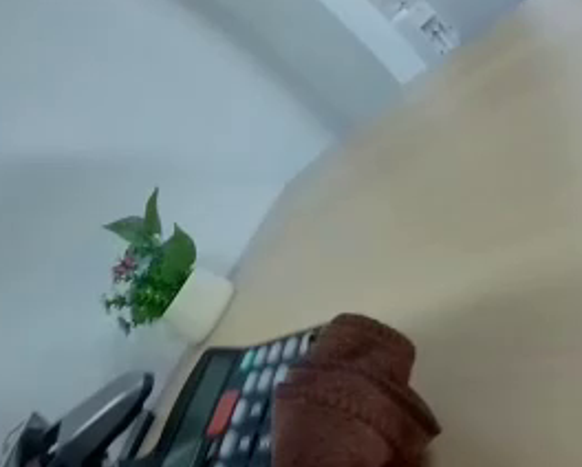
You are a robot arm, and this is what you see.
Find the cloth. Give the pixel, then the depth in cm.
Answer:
(331, 424), 8.5cm
